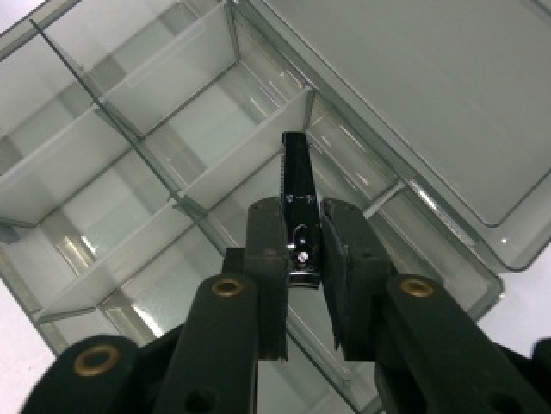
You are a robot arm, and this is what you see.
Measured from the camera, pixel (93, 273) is 130 millimetres away.
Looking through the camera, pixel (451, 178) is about 170 millimetres away.
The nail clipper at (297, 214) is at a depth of 95 millimetres.
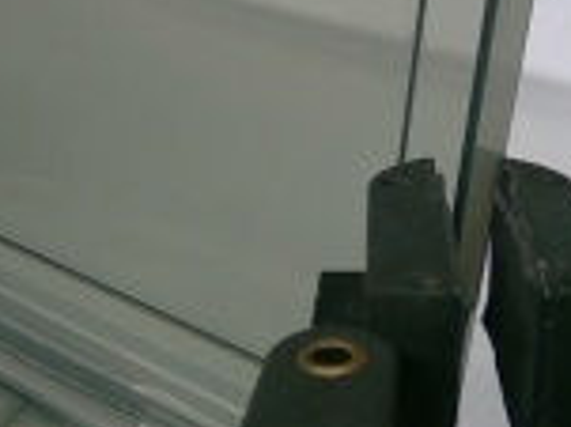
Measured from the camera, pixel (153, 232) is 153 millimetres away.
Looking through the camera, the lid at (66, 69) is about 152 millimetres away.
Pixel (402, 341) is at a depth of 78 millimetres.
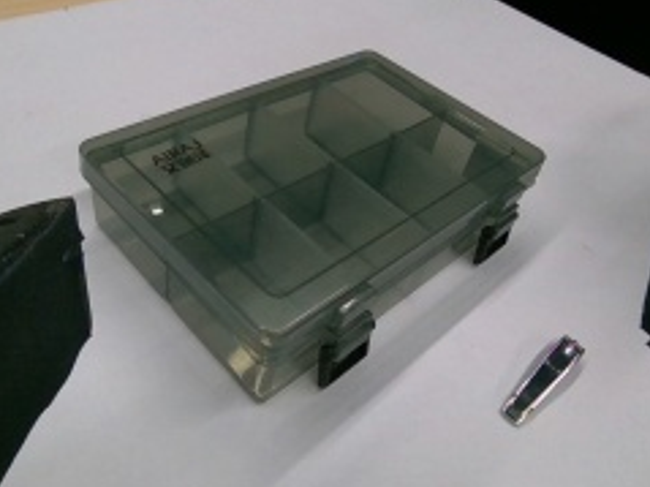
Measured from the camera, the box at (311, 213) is 303 millimetres away.
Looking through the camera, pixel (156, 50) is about 409 millimetres away.
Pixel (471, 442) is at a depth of 243 millimetres.
